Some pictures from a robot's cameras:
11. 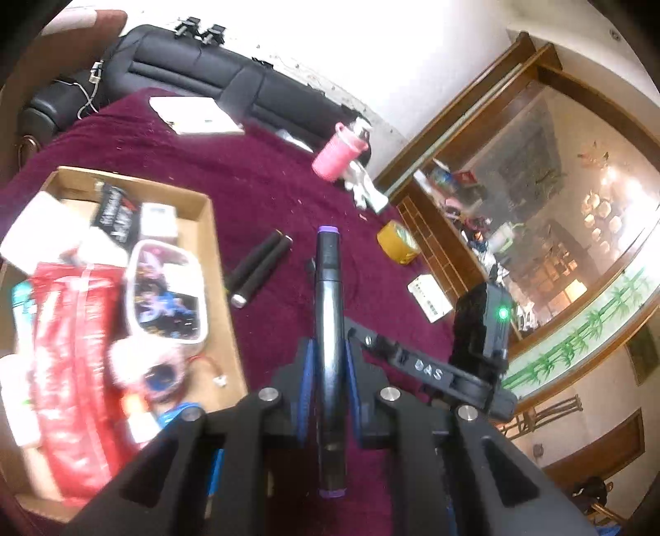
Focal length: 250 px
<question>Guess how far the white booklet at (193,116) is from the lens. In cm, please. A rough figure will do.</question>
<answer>41 centimeters</answer>
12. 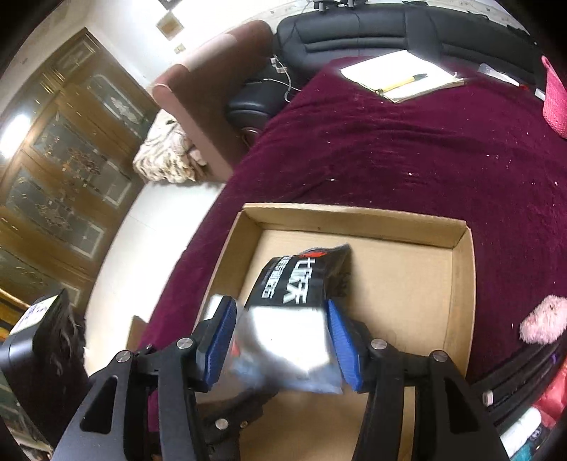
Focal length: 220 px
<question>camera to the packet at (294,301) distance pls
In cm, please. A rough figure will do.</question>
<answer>11 centimeters</answer>
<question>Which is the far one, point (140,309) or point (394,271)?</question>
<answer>point (140,309)</answer>
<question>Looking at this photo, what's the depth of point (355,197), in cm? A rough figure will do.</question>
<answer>21 centimeters</answer>
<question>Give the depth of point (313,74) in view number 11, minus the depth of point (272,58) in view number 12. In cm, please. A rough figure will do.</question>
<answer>25 centimeters</answer>
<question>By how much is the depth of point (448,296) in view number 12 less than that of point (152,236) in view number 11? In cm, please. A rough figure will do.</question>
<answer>5 centimeters</answer>
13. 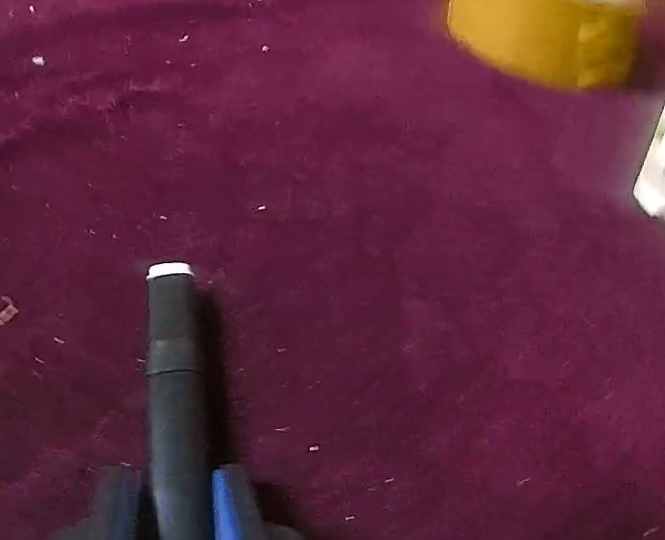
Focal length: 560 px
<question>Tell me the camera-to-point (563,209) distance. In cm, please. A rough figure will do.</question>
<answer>20 centimeters</answer>
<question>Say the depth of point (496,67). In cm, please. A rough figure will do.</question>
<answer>26 centimeters</answer>
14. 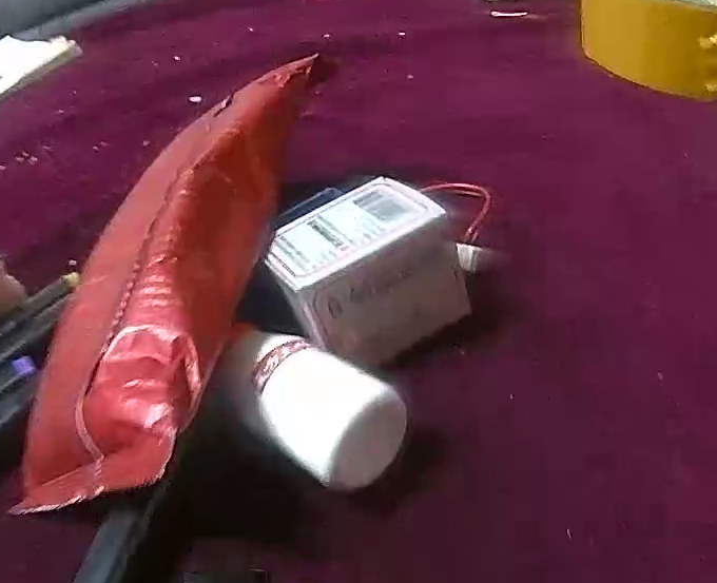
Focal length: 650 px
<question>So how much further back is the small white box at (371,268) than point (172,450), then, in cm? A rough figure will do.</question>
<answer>4 centimeters</answer>
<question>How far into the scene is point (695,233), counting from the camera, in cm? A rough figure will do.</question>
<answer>23 centimeters</answer>
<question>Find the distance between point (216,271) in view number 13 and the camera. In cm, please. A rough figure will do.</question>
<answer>17 centimeters</answer>
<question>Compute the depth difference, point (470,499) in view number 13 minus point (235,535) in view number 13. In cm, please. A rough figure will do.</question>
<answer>3 centimeters</answer>
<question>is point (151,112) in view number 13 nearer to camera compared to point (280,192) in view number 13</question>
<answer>no</answer>
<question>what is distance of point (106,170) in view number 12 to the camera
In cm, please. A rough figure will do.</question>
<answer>202 centimeters</answer>
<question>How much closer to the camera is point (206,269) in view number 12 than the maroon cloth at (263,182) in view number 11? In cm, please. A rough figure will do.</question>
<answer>19 centimeters</answer>
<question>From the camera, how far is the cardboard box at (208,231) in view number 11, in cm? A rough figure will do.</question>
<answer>24 centimeters</answer>
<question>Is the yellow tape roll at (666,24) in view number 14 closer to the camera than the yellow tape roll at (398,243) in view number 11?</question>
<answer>yes</answer>
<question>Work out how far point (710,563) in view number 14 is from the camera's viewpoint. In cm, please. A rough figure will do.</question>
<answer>13 centimeters</answer>
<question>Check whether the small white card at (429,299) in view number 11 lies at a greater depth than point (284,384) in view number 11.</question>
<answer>yes</answer>
